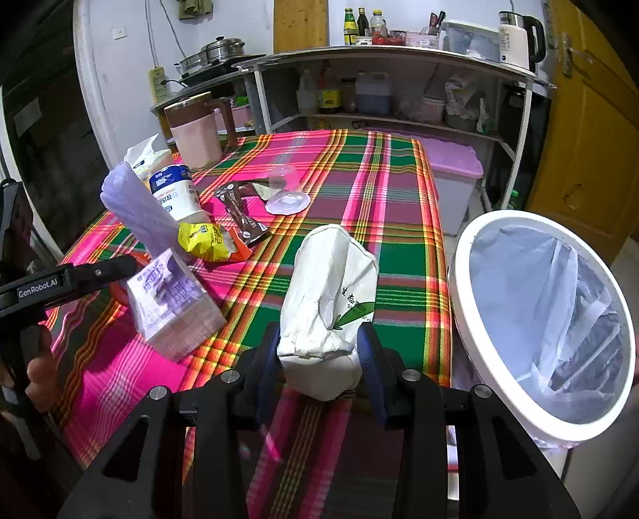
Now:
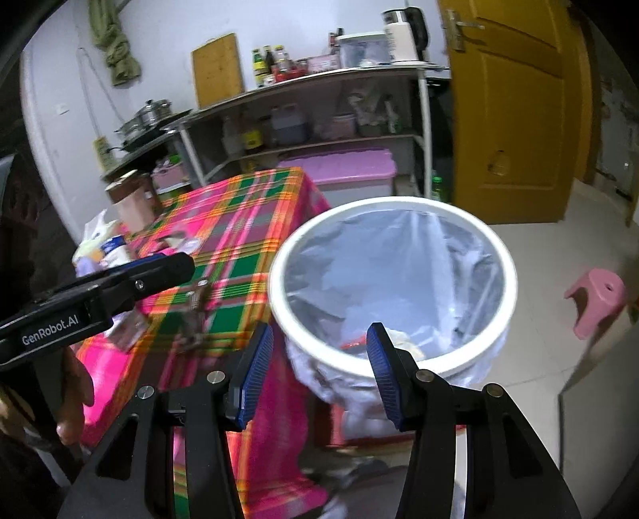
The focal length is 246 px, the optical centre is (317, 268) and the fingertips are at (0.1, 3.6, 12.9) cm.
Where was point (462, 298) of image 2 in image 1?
[573, 344]
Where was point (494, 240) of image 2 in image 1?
[622, 299]
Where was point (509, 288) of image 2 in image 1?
[632, 355]
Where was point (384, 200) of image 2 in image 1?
[537, 219]
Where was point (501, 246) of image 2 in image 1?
[625, 307]
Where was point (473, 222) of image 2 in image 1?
[607, 274]
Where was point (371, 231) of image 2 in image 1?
[519, 249]
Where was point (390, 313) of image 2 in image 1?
[503, 340]
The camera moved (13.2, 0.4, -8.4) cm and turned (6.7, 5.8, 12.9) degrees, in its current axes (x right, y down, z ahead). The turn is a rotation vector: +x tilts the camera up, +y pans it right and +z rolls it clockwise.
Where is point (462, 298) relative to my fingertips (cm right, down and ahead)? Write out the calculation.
In image 1: (573, 344)
Lens distortion: too large to triangulate
Depth by eye: about 27.3 cm
Right of the camera: about 18.5 cm
Down from the camera: about 3.9 cm
Offset = (right, down, depth) - fingertips = (18.5, 3.9, 27.3) - (0.1, 3.6, 12.9) = (18.4, 0.3, 14.4) cm
Is that point where the fingertips would close? no
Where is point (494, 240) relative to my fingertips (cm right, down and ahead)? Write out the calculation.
In image 1: (622, 299)
Lens distortion: too large to triangulate
Depth by eye: about 21.0 cm
Right of the camera: about 18.7 cm
Down from the camera: about -2.9 cm
Offset = (right, down, depth) - fingertips = (18.7, -2.9, 21.0) - (0.1, 3.6, 12.9) = (18.6, -6.5, 8.1) cm
Is that point where the fingertips would close? no
